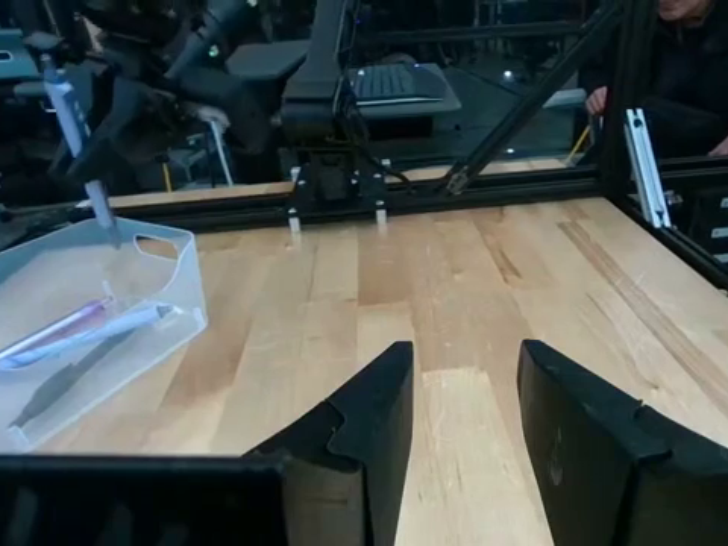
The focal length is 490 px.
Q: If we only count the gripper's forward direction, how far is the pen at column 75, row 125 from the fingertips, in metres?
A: about 0.259 metres
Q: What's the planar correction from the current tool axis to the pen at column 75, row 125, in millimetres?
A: 256 millimetres to the left, 40 millimetres up
